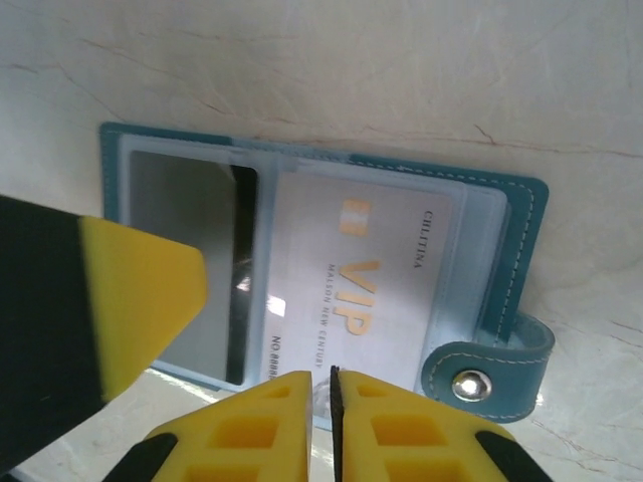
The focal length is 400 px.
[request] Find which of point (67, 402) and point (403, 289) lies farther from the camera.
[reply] Point (403, 289)
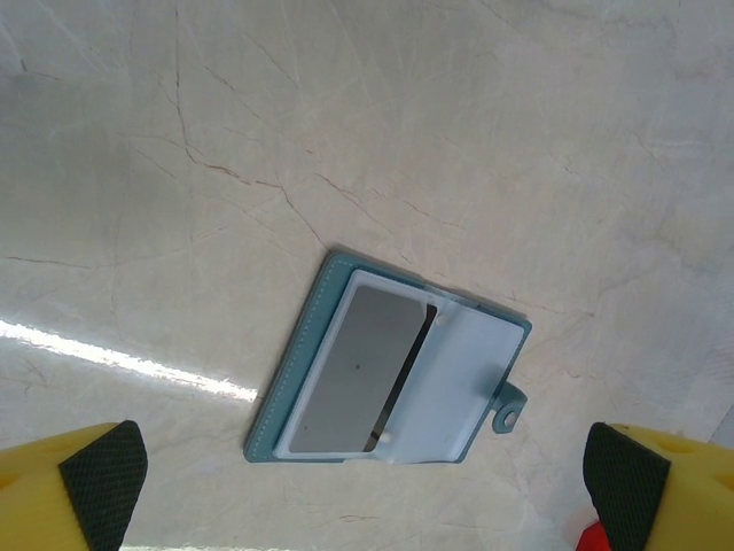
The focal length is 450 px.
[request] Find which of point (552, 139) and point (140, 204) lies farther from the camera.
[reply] Point (552, 139)
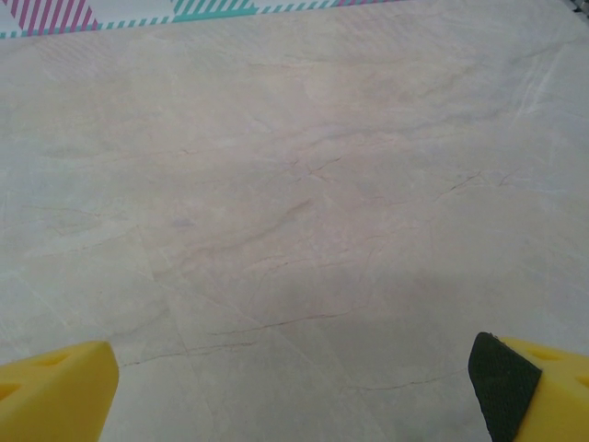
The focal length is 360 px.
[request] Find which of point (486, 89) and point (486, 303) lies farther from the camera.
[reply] Point (486, 89)
